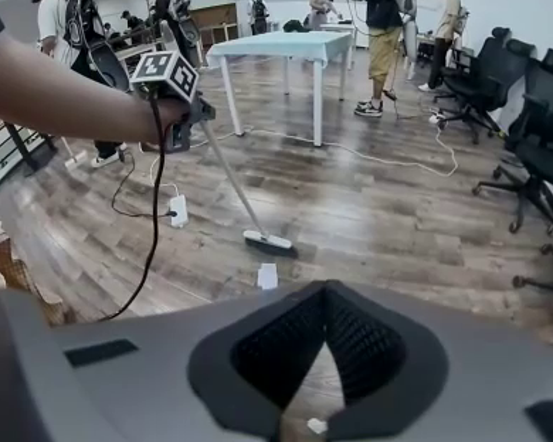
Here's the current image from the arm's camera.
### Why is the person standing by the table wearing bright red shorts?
The shorts are yellowish, not red.

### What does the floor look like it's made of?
Wood or wood-look planks.

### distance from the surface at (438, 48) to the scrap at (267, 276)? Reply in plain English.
About 3.44 metres apart.

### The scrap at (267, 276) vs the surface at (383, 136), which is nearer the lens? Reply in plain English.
The scrap at (267, 276) is closer to the camera.

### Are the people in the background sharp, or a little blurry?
A little blurry.

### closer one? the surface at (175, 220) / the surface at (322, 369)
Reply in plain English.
Closer: the surface at (322, 369)

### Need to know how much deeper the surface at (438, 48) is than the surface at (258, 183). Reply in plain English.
My estimate is 0.40 metres.

